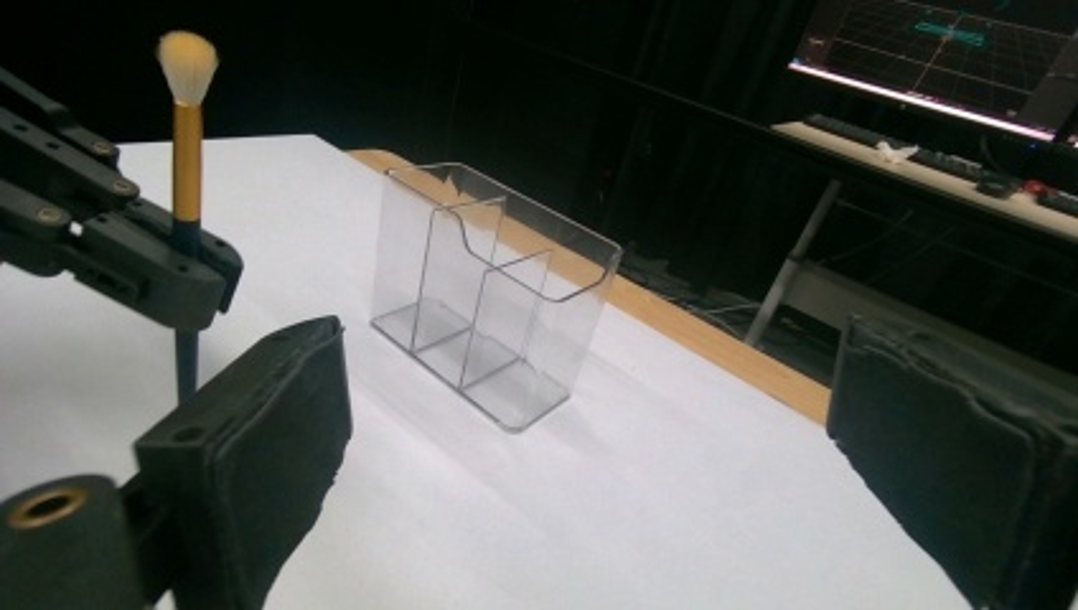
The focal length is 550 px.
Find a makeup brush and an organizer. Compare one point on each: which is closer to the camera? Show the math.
Makeup brush: at (184, 52), depth ~ 13.7 cm
Organizer: at (497, 273), depth ~ 26.9 cm
Compare the depths: 13.7 < 26.9
Closer to the camera: makeup brush
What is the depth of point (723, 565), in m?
0.260
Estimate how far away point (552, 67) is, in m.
1.229
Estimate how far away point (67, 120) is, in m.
0.191
